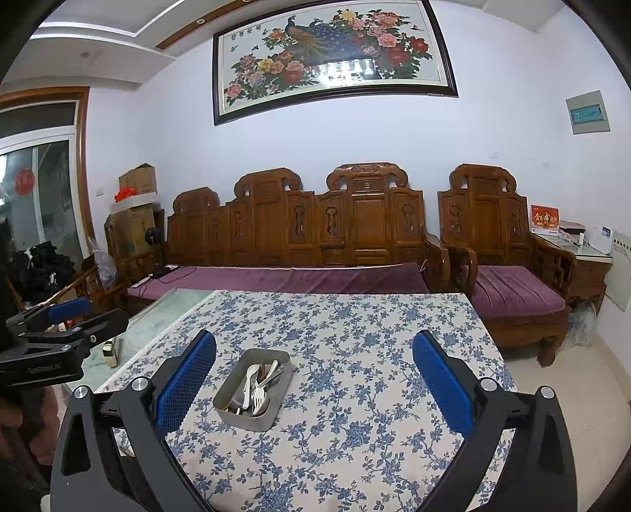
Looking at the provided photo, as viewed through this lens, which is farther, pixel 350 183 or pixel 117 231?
pixel 117 231

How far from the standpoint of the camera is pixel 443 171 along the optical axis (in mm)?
1324

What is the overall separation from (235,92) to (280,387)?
1.976 m

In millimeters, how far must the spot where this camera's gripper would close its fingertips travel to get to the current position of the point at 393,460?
372

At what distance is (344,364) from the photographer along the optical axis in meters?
0.568

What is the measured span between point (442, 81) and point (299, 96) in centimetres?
100.3

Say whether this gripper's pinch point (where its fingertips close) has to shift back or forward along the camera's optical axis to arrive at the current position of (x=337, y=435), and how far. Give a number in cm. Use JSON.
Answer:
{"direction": "forward", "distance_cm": 24.6}

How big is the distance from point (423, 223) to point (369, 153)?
56.4 cm

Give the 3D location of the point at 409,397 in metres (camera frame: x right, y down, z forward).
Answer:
(0.204, 0.282, 0.435)

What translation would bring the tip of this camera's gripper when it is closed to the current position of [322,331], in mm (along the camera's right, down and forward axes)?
(23, 162, 592)

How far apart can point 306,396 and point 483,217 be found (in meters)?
1.487

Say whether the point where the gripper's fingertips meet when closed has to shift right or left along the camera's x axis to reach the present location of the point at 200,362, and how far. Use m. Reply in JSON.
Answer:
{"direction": "left", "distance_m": 0.055}

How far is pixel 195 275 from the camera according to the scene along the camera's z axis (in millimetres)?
1670

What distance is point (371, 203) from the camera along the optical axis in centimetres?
147.6

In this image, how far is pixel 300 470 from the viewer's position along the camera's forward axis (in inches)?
12.09

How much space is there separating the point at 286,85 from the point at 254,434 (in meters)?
1.902

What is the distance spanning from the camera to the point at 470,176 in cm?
124.9

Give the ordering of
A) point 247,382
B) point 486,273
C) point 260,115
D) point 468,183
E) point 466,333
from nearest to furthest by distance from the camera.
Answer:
point 247,382, point 466,333, point 486,273, point 468,183, point 260,115

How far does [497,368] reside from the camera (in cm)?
43.7

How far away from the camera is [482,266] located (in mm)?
1269

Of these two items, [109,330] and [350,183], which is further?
[350,183]

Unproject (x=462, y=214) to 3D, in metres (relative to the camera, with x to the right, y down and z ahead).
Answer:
(0.942, -0.330, 1.318)

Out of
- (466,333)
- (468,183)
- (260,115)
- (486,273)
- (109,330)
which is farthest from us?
(260,115)

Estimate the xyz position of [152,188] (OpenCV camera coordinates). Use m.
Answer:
(-1.575, -0.760, 1.906)

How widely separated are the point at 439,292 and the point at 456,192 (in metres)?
0.789

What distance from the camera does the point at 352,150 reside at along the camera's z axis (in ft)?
4.745

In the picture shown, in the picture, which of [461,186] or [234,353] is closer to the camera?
[234,353]
